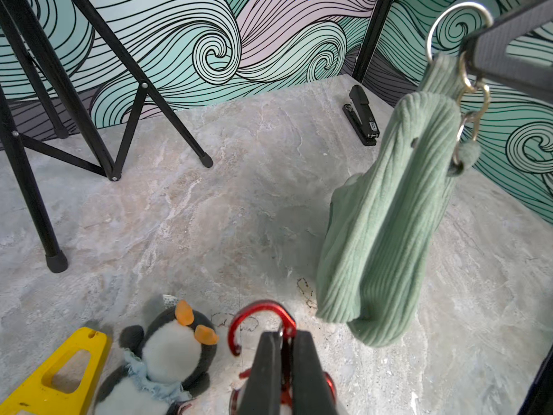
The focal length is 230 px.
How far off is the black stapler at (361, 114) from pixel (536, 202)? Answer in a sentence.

The 3D distance between pixel (536, 202) and the black stapler at (361, 114) comes to 454 mm.

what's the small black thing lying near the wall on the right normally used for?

stapling papers together

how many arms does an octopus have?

an octopus has eight arms.

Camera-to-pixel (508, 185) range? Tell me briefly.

Pixel (508, 185) lies at roughly 551 mm from the camera.

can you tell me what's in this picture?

a green ribbed pouch hangs over a marbled grey surface with a penguin plush, a stapler, a yellow object, a shiny red hooked item and black tripod-style legs, in front of a swirly wave-patterned backdrop.

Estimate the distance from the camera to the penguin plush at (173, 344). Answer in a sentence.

The estimated depth of the penguin plush at (173, 344) from the camera is 221 mm.

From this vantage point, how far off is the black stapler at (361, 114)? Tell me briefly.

The depth at the black stapler at (361, 114) is 545 mm.

